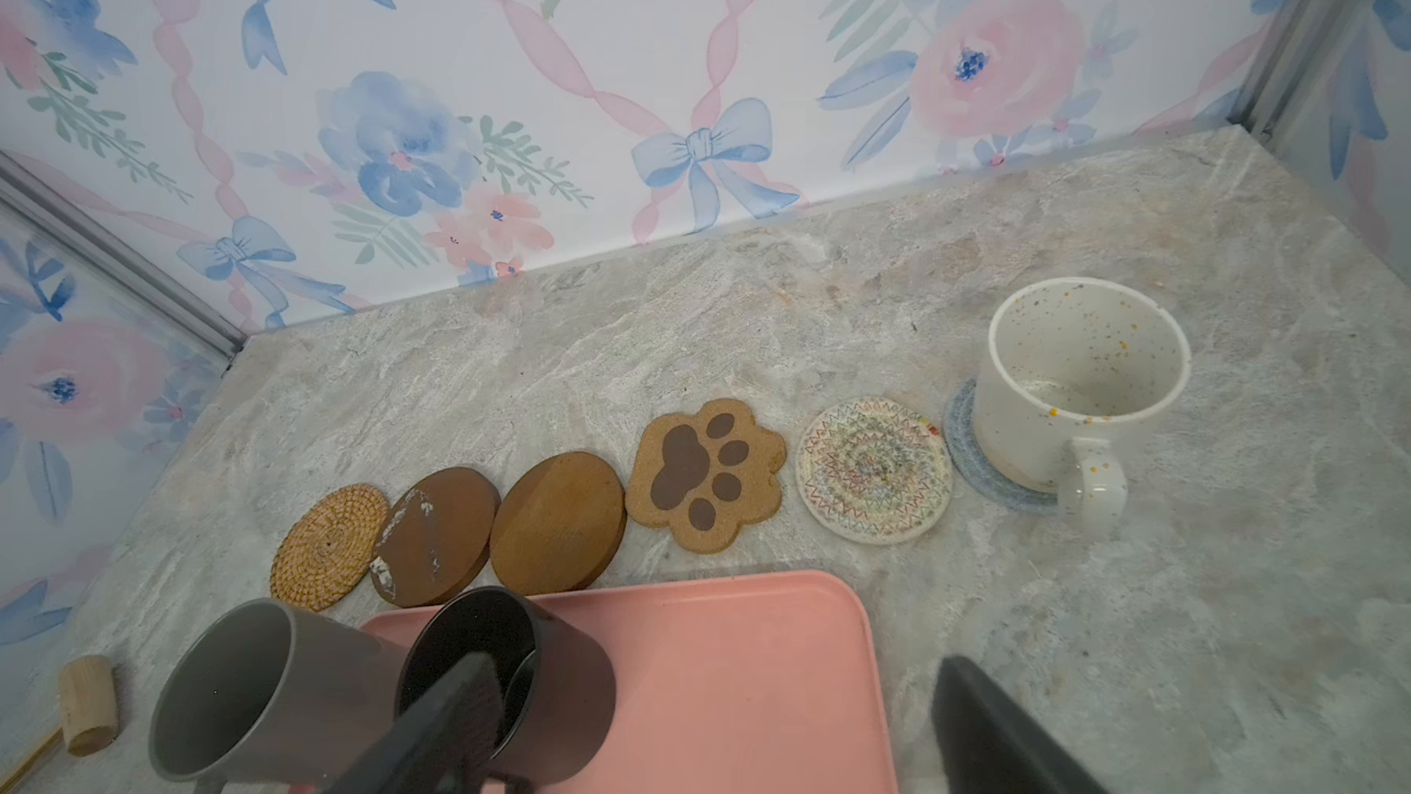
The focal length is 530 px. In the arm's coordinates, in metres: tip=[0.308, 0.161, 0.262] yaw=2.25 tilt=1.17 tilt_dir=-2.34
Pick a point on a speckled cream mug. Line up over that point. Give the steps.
Speckled cream mug: at (1078, 386)
Where the gripper would land: (831, 787)
Gap right in the picture ≈ 0.190 m
Gap up in the picture ≈ 0.196 m
Picture right, in the arm's axes = (cos(yaw), sin(yaw)) = (cos(2.25), sin(2.25)) = (-0.628, 0.778)
Picture up, in the arm's axes = (-sin(yaw), cos(yaw)) = (-0.778, -0.628)
Move = gap right × picture right + gap up × picture up = 0.190 × (-0.628, 0.778) + 0.196 × (-0.778, -0.628) = (-0.272, 0.025) m
New position = tip + move = (0.308, 0.161) + (-0.272, 0.025) = (0.036, 0.186) m
Length of the move = √((-0.272)² + 0.025²) = 0.273 m
Lined up to begin with (within 0.02 m)? 0.273 ≥ 0.02, so no
